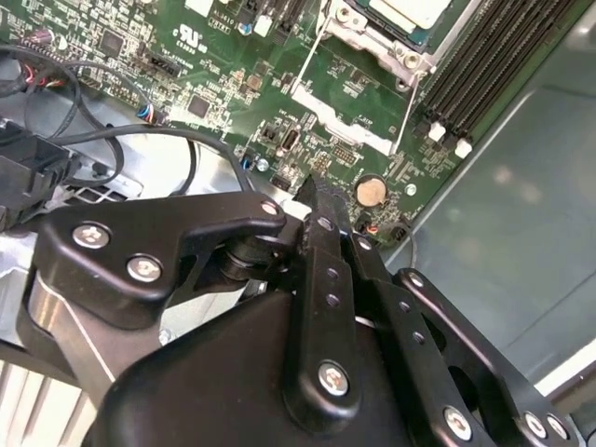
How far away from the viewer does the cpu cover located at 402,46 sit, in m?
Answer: Approx. 0.207 m
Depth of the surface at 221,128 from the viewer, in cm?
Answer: Approx. 23.3 cm
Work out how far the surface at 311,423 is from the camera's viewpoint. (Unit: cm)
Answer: Approx. 5.8 cm
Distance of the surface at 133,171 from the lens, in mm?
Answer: Approx. 262 mm
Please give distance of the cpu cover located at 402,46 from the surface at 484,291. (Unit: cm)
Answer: Approx. 13.9 cm
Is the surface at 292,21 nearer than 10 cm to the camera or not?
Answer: No
